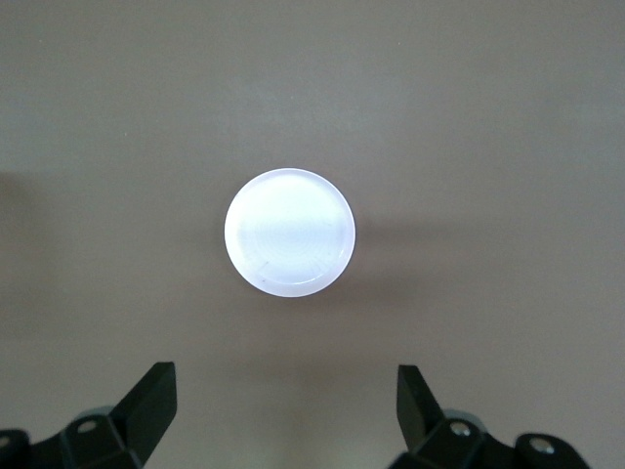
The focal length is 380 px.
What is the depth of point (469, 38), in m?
0.504
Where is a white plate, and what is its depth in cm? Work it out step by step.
Position in the image: (289, 232)
Edges: (243, 186), (335, 278)
Size in pixels = √((335 - 243)² + (278 - 186)²) = 130 px
Physical size ≈ 18.5 cm
Distance from the camera = focal length · physical size / size in pixels = 380 · 18.5 / 130 = 54.1 cm
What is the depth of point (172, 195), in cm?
54.7
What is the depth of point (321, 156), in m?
0.533
